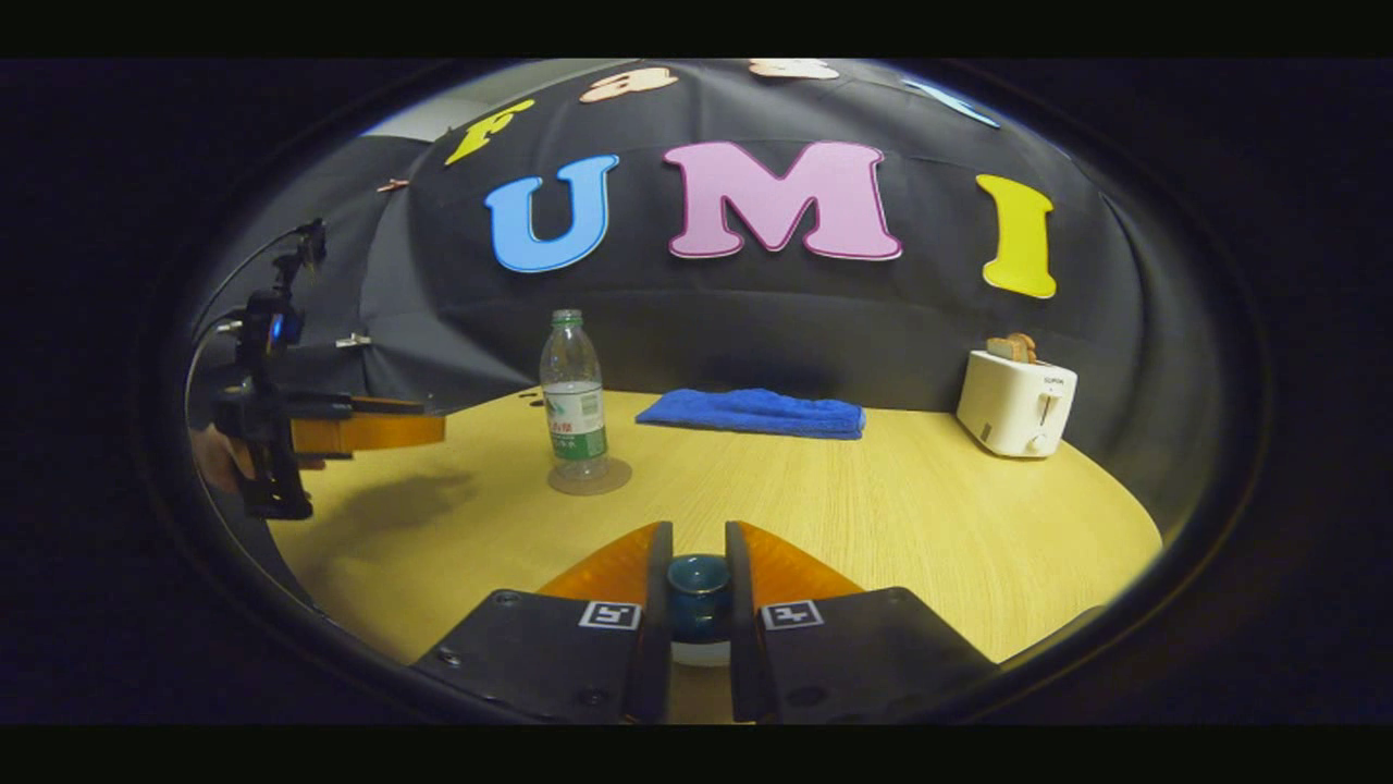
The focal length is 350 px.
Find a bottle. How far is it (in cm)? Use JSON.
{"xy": [572, 384], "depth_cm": 35.2}
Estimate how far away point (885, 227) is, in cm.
44.2
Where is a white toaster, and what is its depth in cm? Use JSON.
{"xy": [994, 401], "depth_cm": 38.5}
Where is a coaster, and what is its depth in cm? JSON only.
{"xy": [616, 477], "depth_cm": 41.7}
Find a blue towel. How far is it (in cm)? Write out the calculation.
Position in the image: (747, 409)
Endpoints: (655, 402), (864, 419)
Span in pixels = sqrt((864 - 655)**2 + (419 - 402)**2) = 210 px
Real span ~ 36.9 cm
Distance from the camera = focal length * real span / span in pixels = 350 * 36.9 / 210 = 61.5 cm
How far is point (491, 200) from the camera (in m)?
0.608
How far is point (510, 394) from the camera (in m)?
0.775
